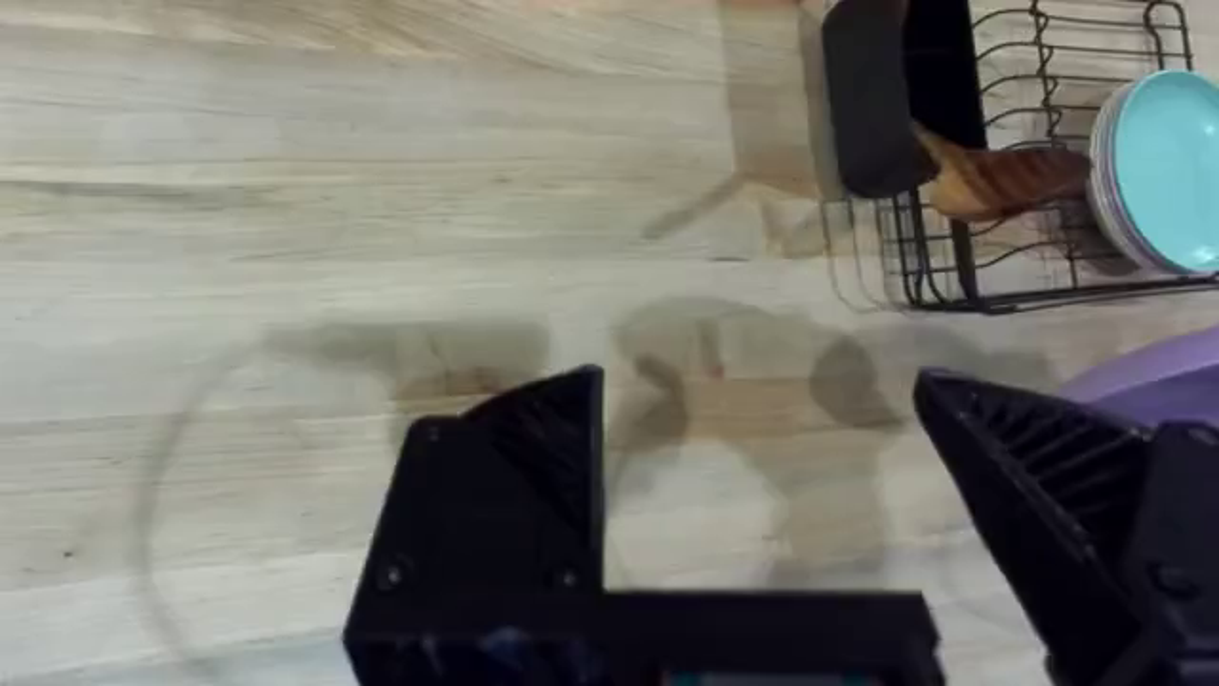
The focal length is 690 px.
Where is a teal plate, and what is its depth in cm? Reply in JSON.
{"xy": [1166, 141], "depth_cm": 61.5}
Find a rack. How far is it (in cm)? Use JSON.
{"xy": [1035, 260], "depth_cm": 61.5}
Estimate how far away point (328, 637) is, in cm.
42.8
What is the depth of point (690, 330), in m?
0.515
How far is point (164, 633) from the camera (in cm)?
40.2
